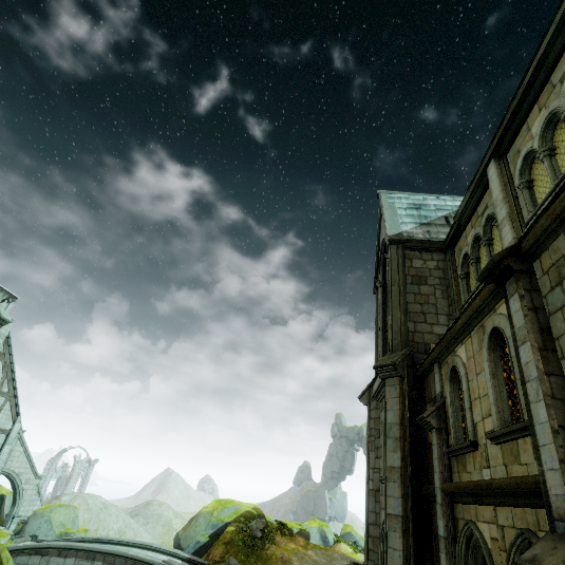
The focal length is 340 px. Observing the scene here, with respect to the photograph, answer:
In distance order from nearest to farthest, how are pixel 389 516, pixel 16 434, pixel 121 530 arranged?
pixel 389 516 < pixel 16 434 < pixel 121 530

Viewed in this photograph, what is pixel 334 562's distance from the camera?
23286 millimetres

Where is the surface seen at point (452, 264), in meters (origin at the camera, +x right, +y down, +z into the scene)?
(6.76, -0.68, 13.02)

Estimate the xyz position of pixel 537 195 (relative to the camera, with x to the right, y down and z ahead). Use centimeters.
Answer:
(650, -219, 836)

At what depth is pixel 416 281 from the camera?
1324 centimetres

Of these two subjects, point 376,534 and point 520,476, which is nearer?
point 520,476

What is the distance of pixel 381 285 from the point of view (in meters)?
16.6

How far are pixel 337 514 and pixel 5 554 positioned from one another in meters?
71.5

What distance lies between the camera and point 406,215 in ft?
53.5

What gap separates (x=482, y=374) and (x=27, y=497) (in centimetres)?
3667

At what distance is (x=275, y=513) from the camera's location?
7387 cm

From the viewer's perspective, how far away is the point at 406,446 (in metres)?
9.64

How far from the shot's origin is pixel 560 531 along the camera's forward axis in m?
3.76

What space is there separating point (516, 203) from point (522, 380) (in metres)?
5.81

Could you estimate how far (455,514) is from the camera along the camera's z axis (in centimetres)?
738

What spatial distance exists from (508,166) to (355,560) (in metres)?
30.5

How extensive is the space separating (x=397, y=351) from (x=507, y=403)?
5.72 meters

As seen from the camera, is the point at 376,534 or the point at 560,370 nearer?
the point at 560,370

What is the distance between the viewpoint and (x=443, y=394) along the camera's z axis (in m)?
9.01

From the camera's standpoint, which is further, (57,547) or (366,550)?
(57,547)

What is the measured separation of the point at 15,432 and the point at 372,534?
2842 centimetres

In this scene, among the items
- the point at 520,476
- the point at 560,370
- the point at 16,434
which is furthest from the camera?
the point at 16,434

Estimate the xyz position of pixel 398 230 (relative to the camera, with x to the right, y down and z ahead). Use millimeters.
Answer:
(5310, -2302, 15149)
